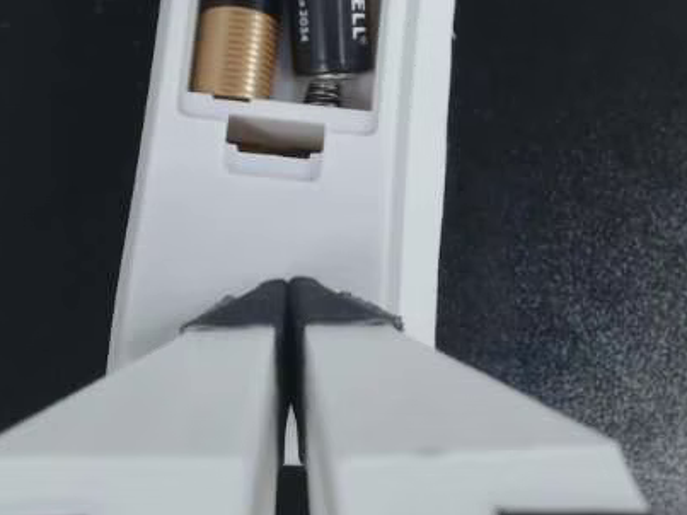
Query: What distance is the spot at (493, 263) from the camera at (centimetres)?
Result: 19.2 cm
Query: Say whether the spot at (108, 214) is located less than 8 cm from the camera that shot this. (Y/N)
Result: N
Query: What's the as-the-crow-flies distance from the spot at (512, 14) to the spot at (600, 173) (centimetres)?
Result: 3.3 cm
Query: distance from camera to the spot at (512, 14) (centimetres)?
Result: 19.9 cm
